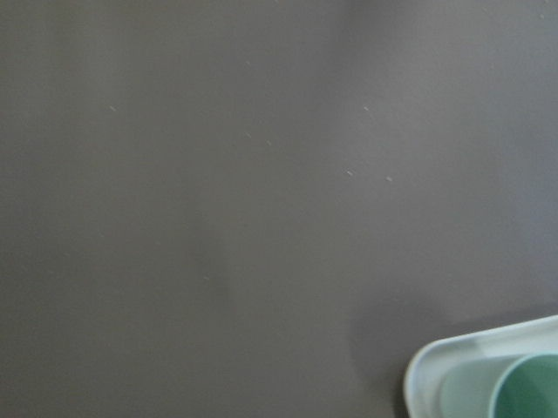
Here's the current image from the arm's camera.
Q1. 60 cm — is the spot at pixel (306, 95) closer than that to the camera? True or false?
A1. True.

Q2. the spot at pixel (416, 226) further than 67 cm from cam
True or false?
A2. False.

Q3. What's the distance from my viewpoint to the spot at pixel (144, 320)?
A3. 28.4 cm.

Q4. Report the depth value at the spot at pixel (342, 153).
A4. 32.9 cm.

